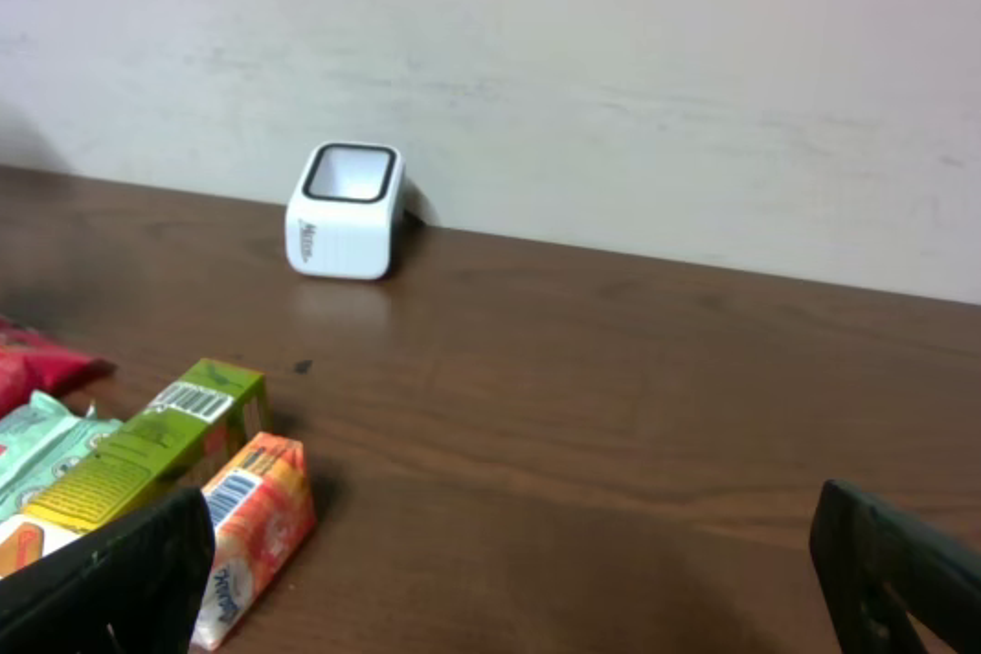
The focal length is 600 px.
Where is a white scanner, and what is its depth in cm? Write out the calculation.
Position in the image: (344, 214)
Endpoints: (288, 205), (398, 215)
Size in the image = √((398 - 288)² + (215 - 205)²) = 110 px
Physical size ≈ 9.1 cm
Distance = focal length × physical size / size in the image = 600 × 9.1 / 110 = 49.6 cm
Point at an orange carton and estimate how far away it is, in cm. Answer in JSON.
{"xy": [258, 495], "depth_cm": 23.9}
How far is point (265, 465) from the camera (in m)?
0.251
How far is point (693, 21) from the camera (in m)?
0.494
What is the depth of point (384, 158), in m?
0.532
